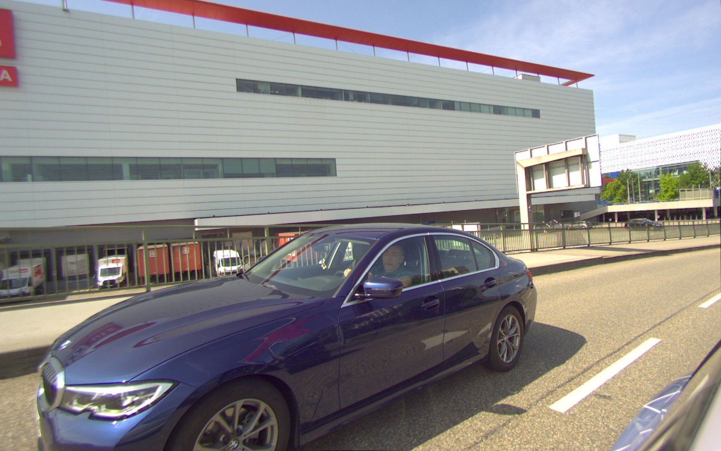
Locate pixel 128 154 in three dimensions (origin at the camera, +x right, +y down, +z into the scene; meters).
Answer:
(-24.41, -6.90, 40.08)

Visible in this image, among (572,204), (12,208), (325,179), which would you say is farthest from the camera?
(572,204)

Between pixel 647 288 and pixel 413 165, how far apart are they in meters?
49.7

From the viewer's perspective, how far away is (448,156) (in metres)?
60.2

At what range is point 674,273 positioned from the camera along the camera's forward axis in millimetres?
10415

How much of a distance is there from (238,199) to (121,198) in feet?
39.3

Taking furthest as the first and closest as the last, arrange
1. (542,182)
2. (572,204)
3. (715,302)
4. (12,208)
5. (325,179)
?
1. (572,204)
2. (325,179)
3. (12,208)
4. (542,182)
5. (715,302)

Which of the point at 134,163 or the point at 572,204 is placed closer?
the point at 134,163

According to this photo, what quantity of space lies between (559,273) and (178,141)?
42254 millimetres

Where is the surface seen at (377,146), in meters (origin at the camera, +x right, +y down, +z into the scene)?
(3.15, -10.38, 54.16)

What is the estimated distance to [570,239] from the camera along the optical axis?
1789 cm

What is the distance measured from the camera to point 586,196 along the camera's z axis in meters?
68.3

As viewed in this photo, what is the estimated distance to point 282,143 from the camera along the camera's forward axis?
4778 centimetres

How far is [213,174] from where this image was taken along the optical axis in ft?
144

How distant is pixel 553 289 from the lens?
8.00 meters

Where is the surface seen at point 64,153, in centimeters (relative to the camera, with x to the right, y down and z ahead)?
(-2934, -650, 3752)

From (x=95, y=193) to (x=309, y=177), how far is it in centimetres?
2359

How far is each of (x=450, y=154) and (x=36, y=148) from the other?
172ft

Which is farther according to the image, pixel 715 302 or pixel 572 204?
pixel 572 204

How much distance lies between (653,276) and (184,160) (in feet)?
145

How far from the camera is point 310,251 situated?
3.96 m

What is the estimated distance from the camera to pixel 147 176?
40725 millimetres

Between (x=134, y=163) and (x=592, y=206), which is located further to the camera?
(x=592, y=206)
